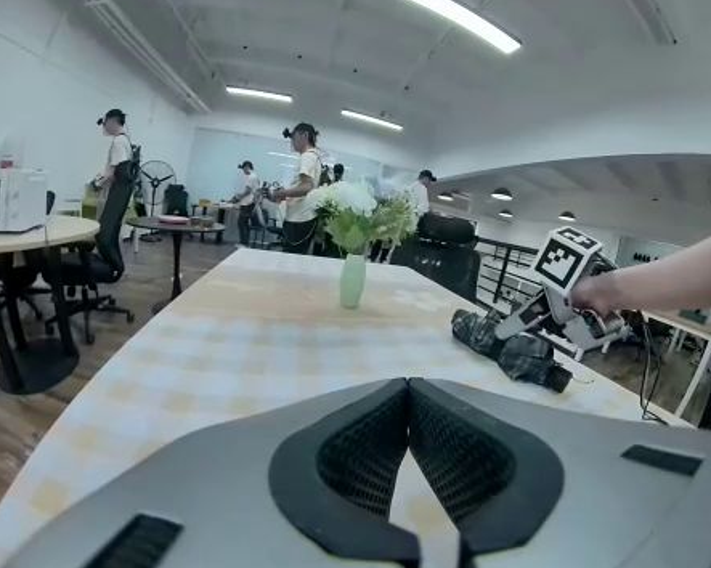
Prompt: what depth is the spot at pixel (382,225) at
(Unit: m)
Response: Depth: 0.505 m.

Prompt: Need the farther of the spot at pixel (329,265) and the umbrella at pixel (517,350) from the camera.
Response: The spot at pixel (329,265) is further.

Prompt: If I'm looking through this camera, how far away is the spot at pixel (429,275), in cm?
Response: Estimated at 134.3 cm.

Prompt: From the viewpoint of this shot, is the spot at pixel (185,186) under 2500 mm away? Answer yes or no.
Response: no

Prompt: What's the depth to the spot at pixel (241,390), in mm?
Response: It's roughly 282 mm from the lens.

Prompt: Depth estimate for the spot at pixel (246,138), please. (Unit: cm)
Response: It's about 535.3 cm away.

